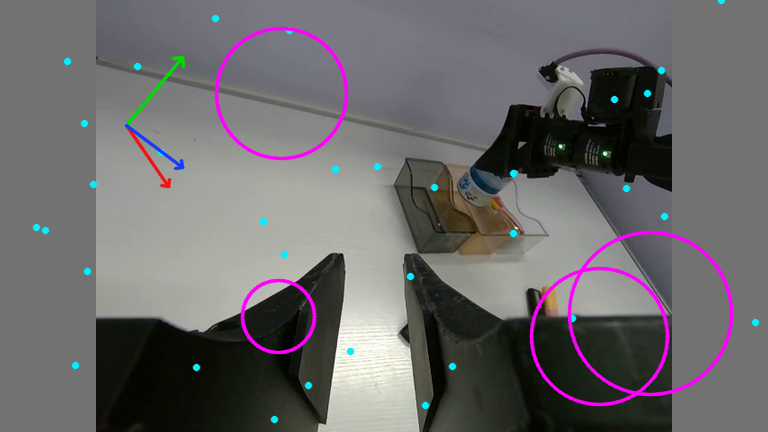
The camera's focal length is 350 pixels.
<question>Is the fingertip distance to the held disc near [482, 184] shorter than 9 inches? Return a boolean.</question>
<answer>false</answer>
